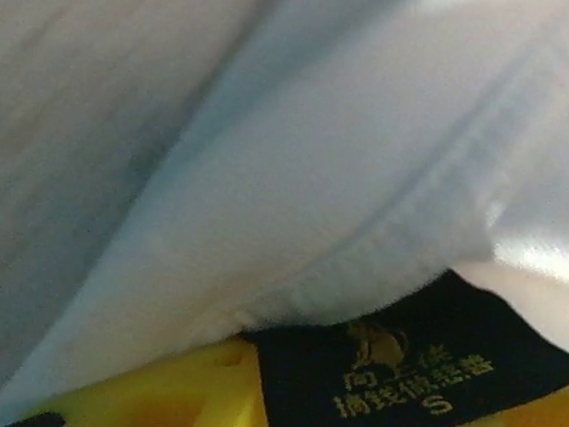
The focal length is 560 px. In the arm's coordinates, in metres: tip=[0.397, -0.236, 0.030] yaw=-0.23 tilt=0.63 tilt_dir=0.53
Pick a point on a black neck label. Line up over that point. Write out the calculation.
Black neck label: at (449, 357)
Going straight down, the gripper lands at: (313, 329)
Offset right in the image ≈ 0.005 m
Offset up in the image ≈ 0.006 m, ignoring height (the point only appears below the landing spot because of the viewpoint)
Image right, in the arm's axes = (cos(yaw), sin(yaw)) = (cos(-0.23), sin(-0.23)) = (0.974, -0.228)
Image up, in the arm's axes = (-sin(yaw), cos(yaw)) = (0.228, 0.974)
Move = offset right × image right + offset up × image up = 0.005 × (0.974, -0.228) + 0.006 × (0.228, 0.974) = (0.006, 0.005) m
Target = tip + move = (0.397, -0.236) + (0.006, 0.005) = (0.403, -0.231) m
Length of the move = √(0.006² + 0.005²) = 0.008 m
Lined up already (within 0.02 m)? 0.008 < 0.02, so yes
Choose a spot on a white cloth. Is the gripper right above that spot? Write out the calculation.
White cloth: at (535, 89)
Going straight down, the gripper lands at: (313, 329)
Offset right in the image ≈ 0.054 m
Offset up in the image ≈ 0.047 m
Image right, in the arm's axes = (cos(yaw), sin(yaw)) = (cos(-0.23), sin(-0.23)) = (0.974, -0.228)
Image up, in the arm's axes = (-sin(yaw), cos(yaw)) = (0.228, 0.974)
Move = offset right × image right + offset up × image up = 0.054 × (0.974, -0.228) + 0.047 × (0.228, 0.974) = (0.063, 0.033) m
Target = tip + move = (0.397, -0.236) + (0.063, 0.033) = (0.460, -0.203) m
Length of the move = √(0.063² + 0.033²) = 0.071 m
Lined up (within 0.02 m)? 0.071 ≥ 0.02, so no
